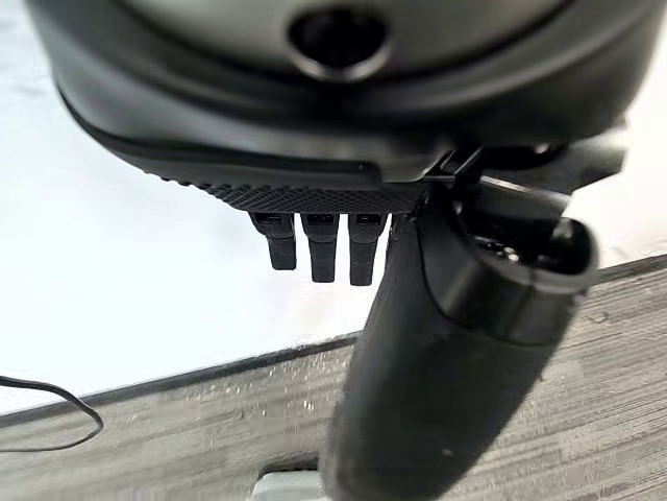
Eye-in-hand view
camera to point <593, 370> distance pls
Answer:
60.4 centimeters
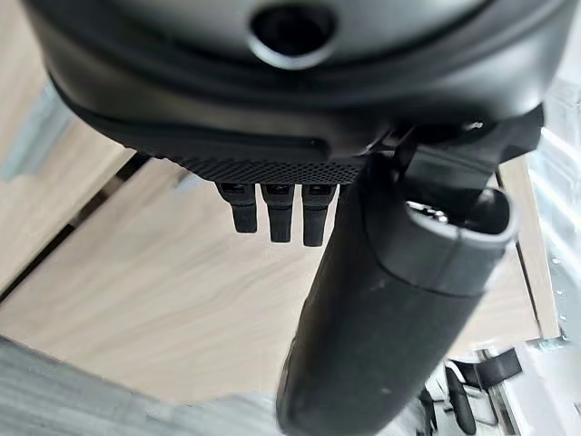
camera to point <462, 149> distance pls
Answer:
5.3 centimeters
